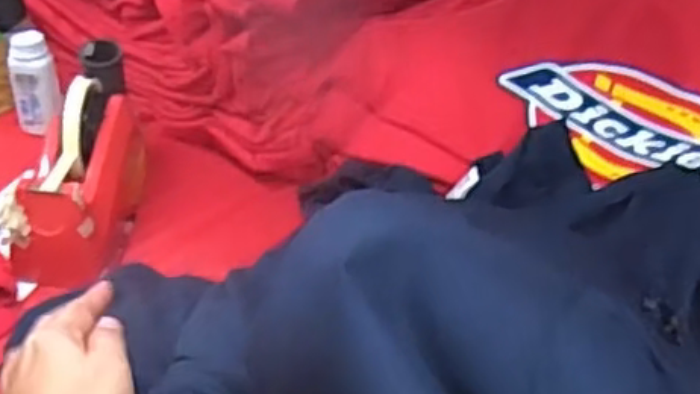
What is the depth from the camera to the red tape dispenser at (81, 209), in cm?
80.4
